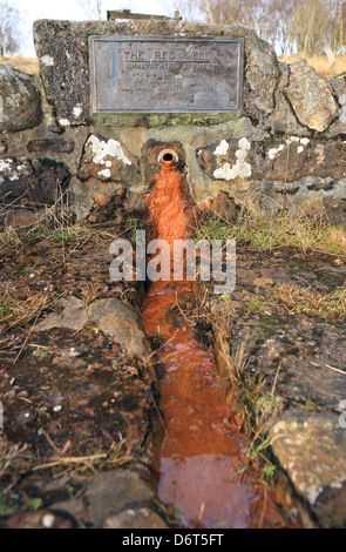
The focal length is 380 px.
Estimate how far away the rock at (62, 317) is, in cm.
211.4
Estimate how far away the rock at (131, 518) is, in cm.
111.1
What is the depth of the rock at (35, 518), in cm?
110.2
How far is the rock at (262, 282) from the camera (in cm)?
245.7
